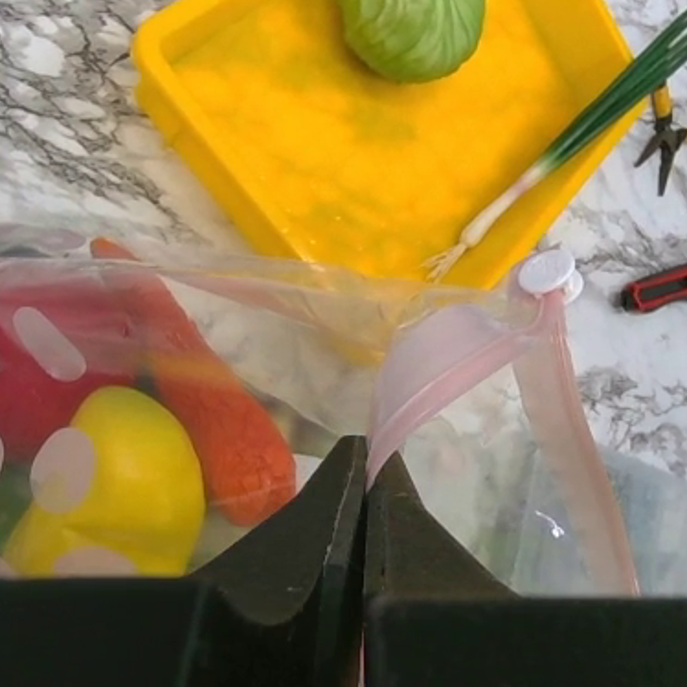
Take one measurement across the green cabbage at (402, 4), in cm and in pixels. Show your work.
Physical size ≈ 9.7 cm
Endpoints: (338, 4), (485, 4)
Size in the image = 485 − 338 = 147 px
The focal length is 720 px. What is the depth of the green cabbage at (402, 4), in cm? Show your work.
Depth = focal length × physical size ÷ size in the image = 720 × 9.7 ÷ 147 = 47.5 cm
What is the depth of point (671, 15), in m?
0.748
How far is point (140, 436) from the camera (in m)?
0.251
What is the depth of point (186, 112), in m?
0.367
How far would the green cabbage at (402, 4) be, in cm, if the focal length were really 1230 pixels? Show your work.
Depth = focal length × physical size ÷ size in the image = 1230 × 9.7 ÷ 147 = 81.2 cm
